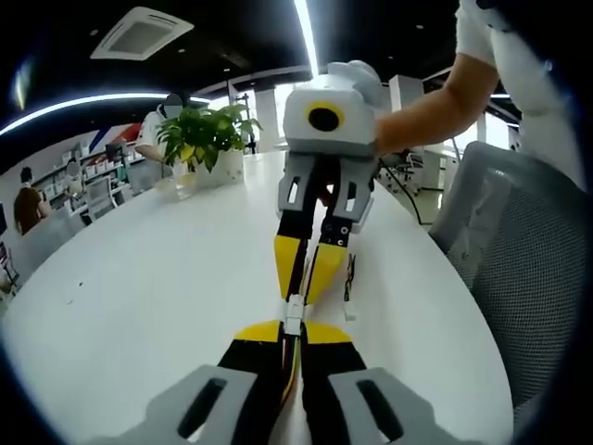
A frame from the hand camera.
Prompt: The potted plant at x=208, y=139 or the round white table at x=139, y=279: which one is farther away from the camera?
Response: The potted plant is farther.

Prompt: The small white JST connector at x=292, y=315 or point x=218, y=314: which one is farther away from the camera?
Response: Point x=218, y=314 is farther.

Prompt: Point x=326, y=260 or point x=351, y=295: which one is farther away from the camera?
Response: Point x=351, y=295 is farther.

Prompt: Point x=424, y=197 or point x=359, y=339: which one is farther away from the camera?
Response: Point x=424, y=197 is farther.

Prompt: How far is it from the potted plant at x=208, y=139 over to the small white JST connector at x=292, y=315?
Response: approx 24.3 inches

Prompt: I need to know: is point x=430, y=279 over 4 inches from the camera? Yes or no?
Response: Yes

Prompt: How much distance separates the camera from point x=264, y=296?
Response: Close to 7.4 inches.

